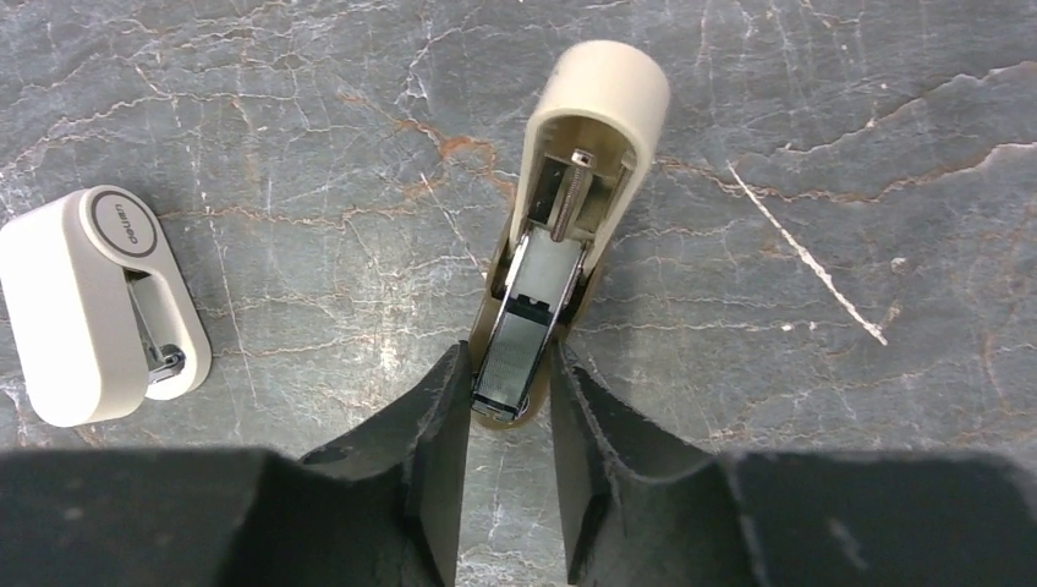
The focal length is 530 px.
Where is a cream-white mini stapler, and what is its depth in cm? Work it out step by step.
Position in the image: (105, 324)
Endpoints: (58, 199), (133, 410)
Size in pixels = √((133 − 58)² + (410 − 199)²) = 224 px
Real size ≈ 6.1 cm
Distance from the camera = focal length × real size ÷ size in pixels = 530 × 6.1 ÷ 224 = 14.4 cm
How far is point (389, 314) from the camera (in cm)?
16.5
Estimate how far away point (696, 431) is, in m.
0.159
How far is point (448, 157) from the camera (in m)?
0.157
